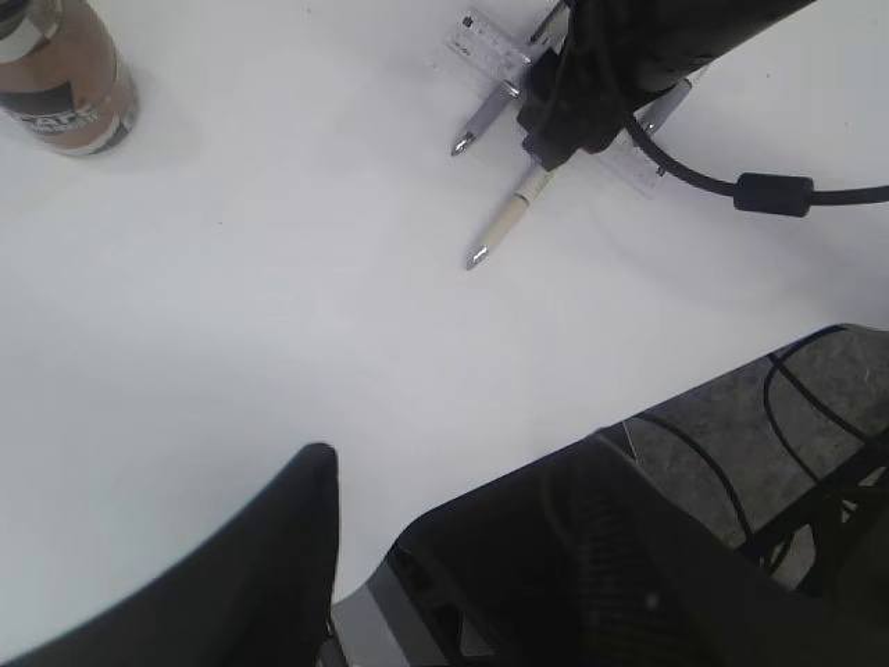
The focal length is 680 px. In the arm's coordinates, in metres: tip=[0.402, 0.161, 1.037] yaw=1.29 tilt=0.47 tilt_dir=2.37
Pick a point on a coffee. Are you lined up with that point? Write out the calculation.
Coffee: at (65, 82)
Where the gripper would land: (339, 385)
Gap right in the picture ≈ -0.120 m
Gap up in the picture ≈ 0.130 m
Picture right, in the arm's axes = (cos(yaw), sin(yaw)) = (cos(1.29), sin(1.29)) = (0.277, 0.961)
Picture up, in the arm's axes = (-sin(yaw), cos(yaw)) = (-0.961, 0.277)
Move = gap right × picture right + gap up × picture up = -0.120 × (0.277, 0.961) + 0.130 × (-0.961, 0.277) = (-0.158, -0.079) m
Goal = tip + move = (0.402, 0.161) + (-0.158, -0.079) = (0.244, 0.082) m
Length of the move = √((-0.158)² + (-0.079)²) = 0.177 m
Lined up (within 0.02 m)? 0.177 ≥ 0.02, so no
